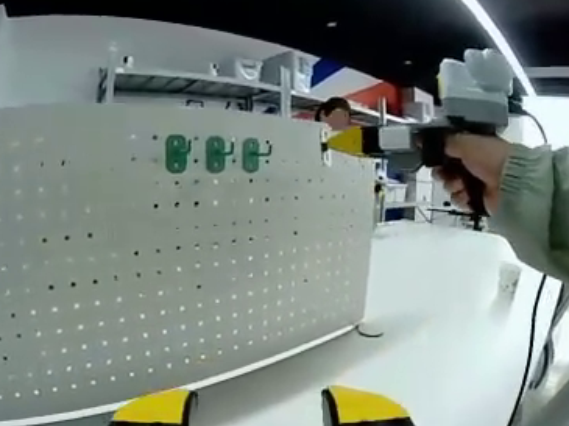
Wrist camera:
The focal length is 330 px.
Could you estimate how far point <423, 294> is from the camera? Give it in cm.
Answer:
78.1
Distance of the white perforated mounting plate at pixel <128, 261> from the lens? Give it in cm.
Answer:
33.3
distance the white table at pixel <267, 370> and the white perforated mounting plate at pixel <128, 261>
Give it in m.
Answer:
0.267
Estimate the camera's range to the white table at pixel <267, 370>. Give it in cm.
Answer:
45.7
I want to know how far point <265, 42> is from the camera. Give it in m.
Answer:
3.381
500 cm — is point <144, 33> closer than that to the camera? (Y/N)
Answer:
Y
